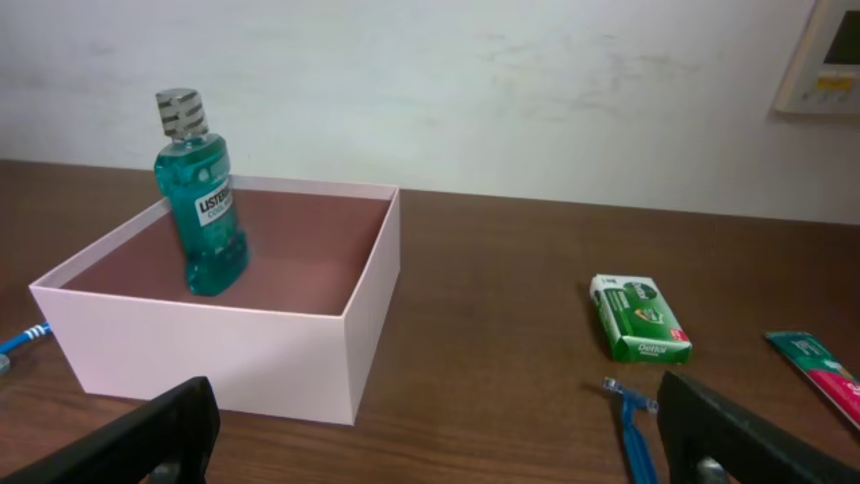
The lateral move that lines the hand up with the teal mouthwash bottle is 18.5 centimetres left.
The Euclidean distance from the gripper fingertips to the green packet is 30.0 centimetres.
